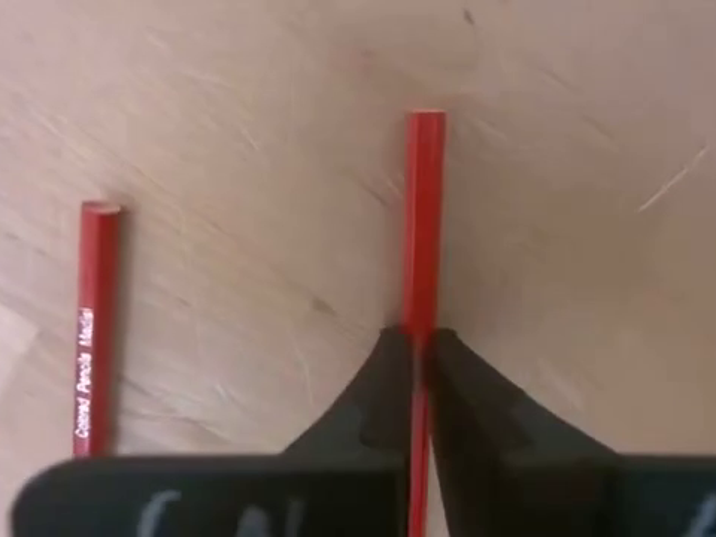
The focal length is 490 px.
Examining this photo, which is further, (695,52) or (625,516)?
(695,52)

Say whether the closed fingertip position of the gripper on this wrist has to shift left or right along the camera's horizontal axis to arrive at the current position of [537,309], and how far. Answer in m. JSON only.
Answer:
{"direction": "right", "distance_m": 0.020}

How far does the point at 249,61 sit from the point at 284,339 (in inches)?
2.04

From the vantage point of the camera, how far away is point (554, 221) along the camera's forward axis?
0.088 metres

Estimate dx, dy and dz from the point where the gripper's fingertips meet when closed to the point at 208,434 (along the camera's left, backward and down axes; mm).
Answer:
(49, 0, 18)

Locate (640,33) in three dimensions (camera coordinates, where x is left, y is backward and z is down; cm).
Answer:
(-4.6, -7.6, -3.8)

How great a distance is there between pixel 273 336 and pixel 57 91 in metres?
0.057

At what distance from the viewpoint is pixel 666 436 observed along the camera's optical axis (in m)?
0.104

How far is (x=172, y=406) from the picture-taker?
106mm

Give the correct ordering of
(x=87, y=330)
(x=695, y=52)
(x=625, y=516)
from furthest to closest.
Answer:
(x=87, y=330)
(x=695, y=52)
(x=625, y=516)

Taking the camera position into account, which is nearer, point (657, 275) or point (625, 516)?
point (625, 516)

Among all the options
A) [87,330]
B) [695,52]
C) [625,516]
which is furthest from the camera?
[87,330]

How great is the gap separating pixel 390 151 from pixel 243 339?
0.156 feet

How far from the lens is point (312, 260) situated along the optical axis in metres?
0.093

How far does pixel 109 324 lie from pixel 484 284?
0.075m

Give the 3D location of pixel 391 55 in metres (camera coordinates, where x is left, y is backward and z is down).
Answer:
(-0.006, -0.079, -0.035)

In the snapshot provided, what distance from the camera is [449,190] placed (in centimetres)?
8.7

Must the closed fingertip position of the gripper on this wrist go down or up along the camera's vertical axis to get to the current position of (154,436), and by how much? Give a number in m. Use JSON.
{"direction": "down", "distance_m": 0.019}

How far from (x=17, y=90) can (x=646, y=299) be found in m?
0.120

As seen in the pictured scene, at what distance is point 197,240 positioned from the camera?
0.092 meters

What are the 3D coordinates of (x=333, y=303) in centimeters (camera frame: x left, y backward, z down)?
(0.5, -9.6, 0.7)

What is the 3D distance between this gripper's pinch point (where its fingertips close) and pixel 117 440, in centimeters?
7.2

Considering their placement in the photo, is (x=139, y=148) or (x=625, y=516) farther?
(x=139, y=148)

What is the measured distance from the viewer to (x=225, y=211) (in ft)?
0.296

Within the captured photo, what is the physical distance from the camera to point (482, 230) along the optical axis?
0.293 ft

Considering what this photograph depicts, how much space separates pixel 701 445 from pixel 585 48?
0.090 meters

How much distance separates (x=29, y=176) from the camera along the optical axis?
0.293 ft
